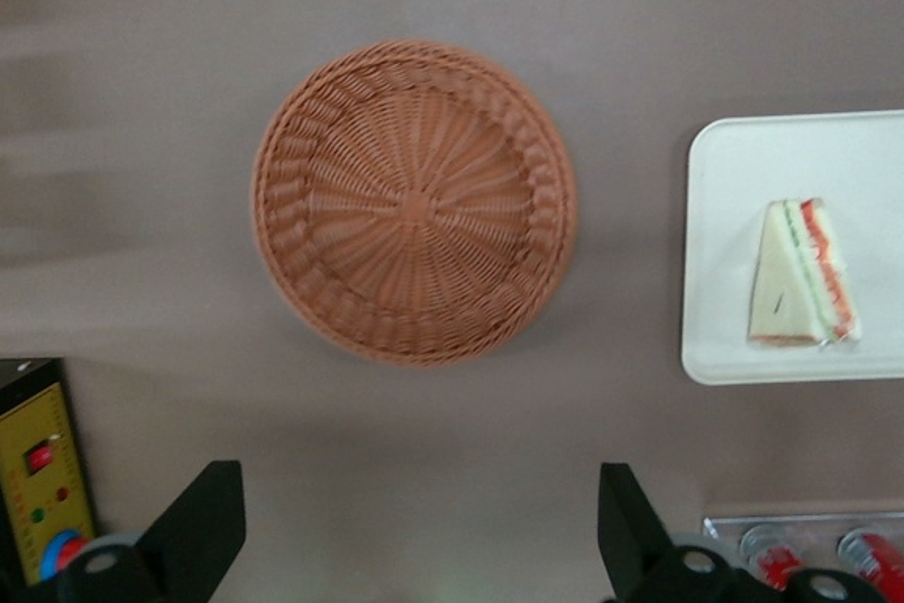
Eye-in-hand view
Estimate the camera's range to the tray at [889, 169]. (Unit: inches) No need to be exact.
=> 23 inches.
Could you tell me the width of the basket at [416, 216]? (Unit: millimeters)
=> 288 millimeters.
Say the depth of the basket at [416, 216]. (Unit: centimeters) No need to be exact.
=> 58 centimeters.
